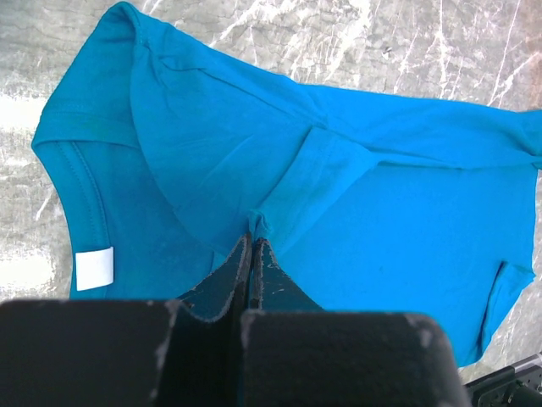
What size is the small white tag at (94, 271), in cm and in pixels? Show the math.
Actual span ≈ 2.4 cm
Edge pixels: (94, 251), (95, 287)
Apparent span = √((95 - 94)² + (287 - 251)²) = 36 px
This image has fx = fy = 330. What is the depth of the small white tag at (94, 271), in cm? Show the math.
Distance = focal length · actual span / apparent span = 330 · 2.4 / 36 = 22.0 cm
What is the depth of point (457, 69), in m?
0.385
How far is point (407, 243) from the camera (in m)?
0.376
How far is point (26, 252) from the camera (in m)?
0.207
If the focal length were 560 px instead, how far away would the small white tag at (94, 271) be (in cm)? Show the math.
Distance = focal length · actual span / apparent span = 560 · 2.4 / 36 = 37.3 cm
